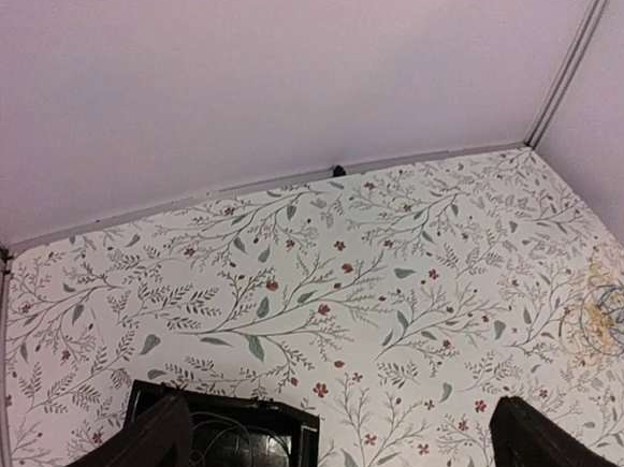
Is the black tray @ [254, 450] leftwards compared to the claw?
A: Yes
B: No
A
Self-check: in my camera frame, up or down to aim at the black tray @ [254, 450]?
A: down
B: up
A
distance camera the black tray @ [254, 450]
A: 1058 mm
B: 327 mm
C: 588 mm
B
